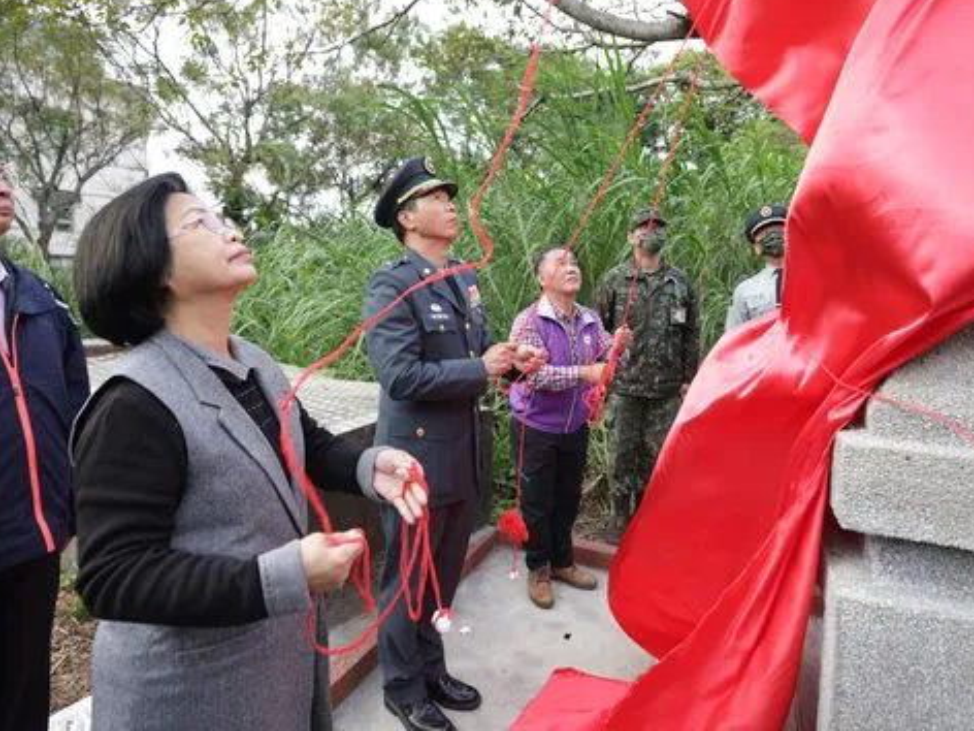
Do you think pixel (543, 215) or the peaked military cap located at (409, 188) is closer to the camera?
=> The peaked military cap located at (409, 188).
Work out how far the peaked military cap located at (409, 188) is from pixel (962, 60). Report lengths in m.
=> 1.51 m.
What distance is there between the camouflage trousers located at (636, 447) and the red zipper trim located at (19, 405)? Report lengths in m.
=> 2.38 m.
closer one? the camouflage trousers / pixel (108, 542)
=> Pixel (108, 542).
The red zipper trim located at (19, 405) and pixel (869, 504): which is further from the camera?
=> The red zipper trim located at (19, 405).
